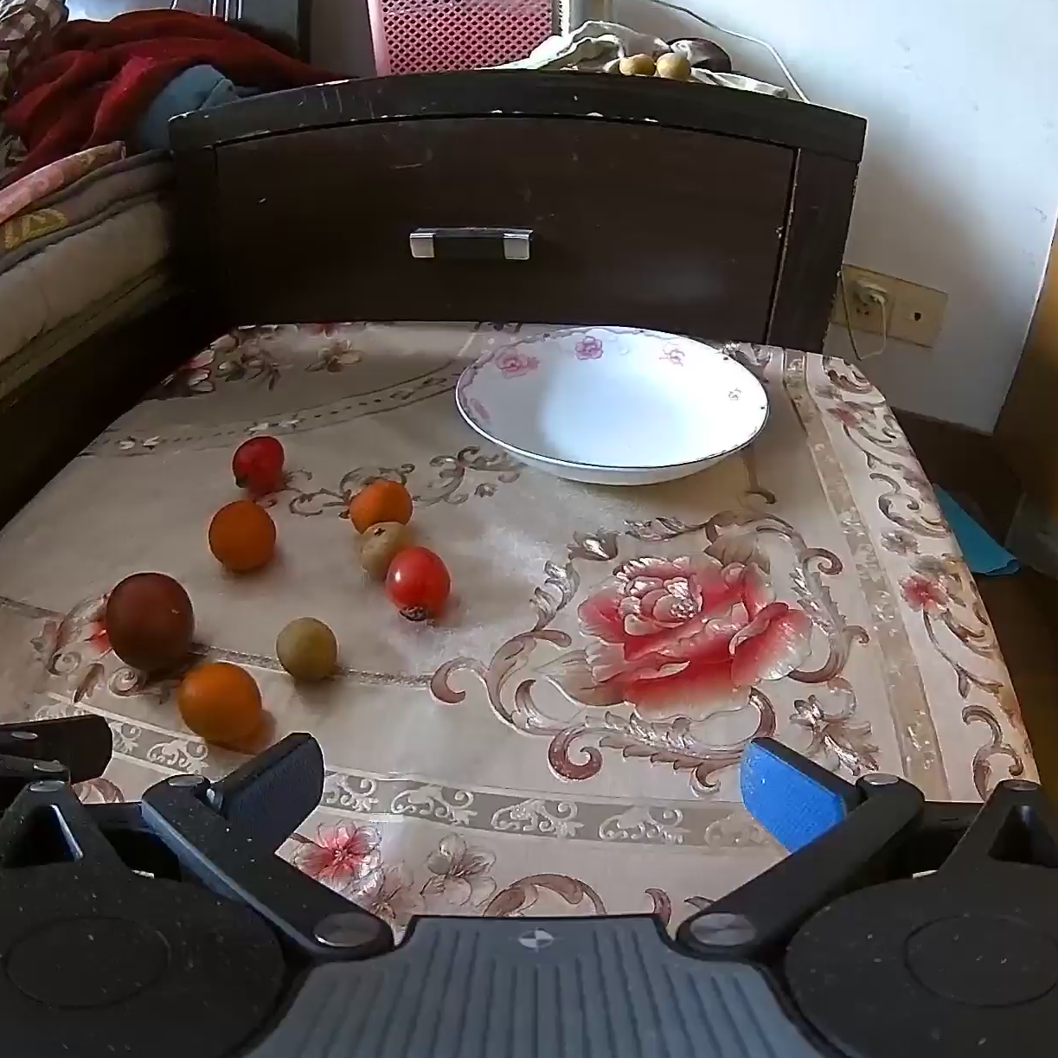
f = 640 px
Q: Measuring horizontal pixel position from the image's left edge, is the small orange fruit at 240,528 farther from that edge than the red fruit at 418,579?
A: no
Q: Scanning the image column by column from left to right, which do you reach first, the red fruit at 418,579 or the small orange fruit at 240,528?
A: the small orange fruit
